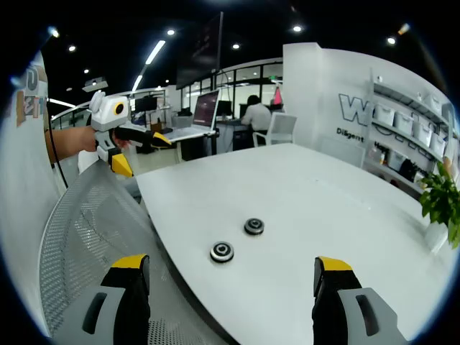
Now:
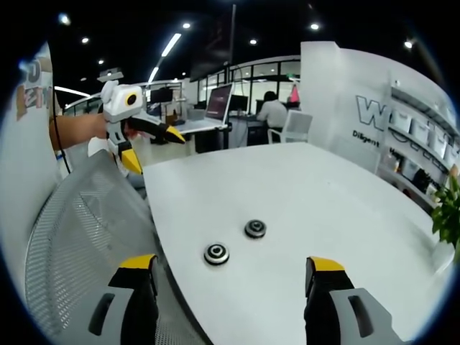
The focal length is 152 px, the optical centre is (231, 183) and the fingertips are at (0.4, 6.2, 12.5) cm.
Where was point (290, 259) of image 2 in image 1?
[290, 252]
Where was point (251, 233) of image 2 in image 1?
[250, 230]
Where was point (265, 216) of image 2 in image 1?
[261, 214]
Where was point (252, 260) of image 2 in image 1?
[255, 256]
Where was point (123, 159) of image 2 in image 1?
[114, 163]
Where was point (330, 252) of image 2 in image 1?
[329, 246]
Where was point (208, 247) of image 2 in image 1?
[213, 246]
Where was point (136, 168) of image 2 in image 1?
[127, 171]
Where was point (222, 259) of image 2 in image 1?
[228, 257]
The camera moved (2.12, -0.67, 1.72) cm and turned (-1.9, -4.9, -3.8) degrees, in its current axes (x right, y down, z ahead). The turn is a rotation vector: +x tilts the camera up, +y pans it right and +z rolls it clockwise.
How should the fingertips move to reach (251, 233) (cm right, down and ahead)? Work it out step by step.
In image 1: (250, 230)
Lens distortion: small
Corrected for the turn = (250, 230) rotated by (1.9, 4.9, 3.8) degrees = (260, 227)
Shift in x = 260 − 251 = 9 px, too small to triangulate
Depth ≈ 27.8 cm
Right of the camera ≈ 3.7 cm
Down from the camera ≈ 9.5 cm
Offset = (right, down, depth) − fingertips = (3.7, 9.5, 27.8) − (0.4, 6.2, 12.5) = (3.3, 3.3, 15.3) cm
Between the fingers? no
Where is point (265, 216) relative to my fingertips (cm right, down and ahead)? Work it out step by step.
In image 1: (261, 214)
Lens distortion: small
Corrected for the turn = (261, 214) rotated by (1.9, 4.9, 3.8) degrees = (273, 212)
Shift in x = 273 − 265 = 8 px, too small to triangulate
Depth ≈ 34.3 cm
Right of the camera ≈ 7.9 cm
Down from the camera ≈ 7.7 cm
Offset = (right, down, depth) − fingertips = (7.9, 7.7, 34.3) − (0.4, 6.2, 12.5) = (7.5, 1.5, 21.8) cm
Between the fingers? no
